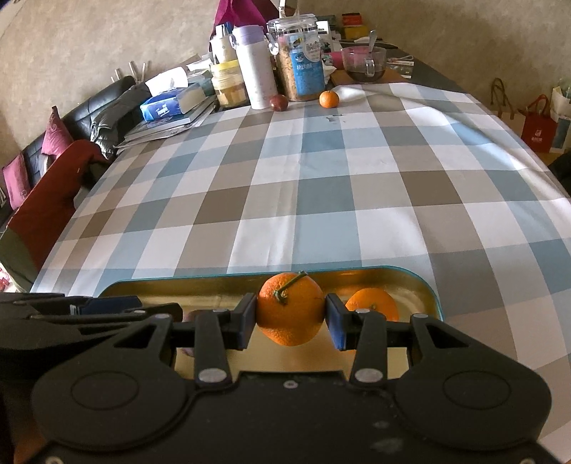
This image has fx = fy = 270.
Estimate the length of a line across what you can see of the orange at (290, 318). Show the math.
Actual span ≈ 3.7 cm
Opposite edges: (290, 272), (290, 346)
Span in the image = 346 − 272 = 74 px
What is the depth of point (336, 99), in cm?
44.8
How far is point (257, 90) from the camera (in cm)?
48.8
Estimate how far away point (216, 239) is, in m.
0.28
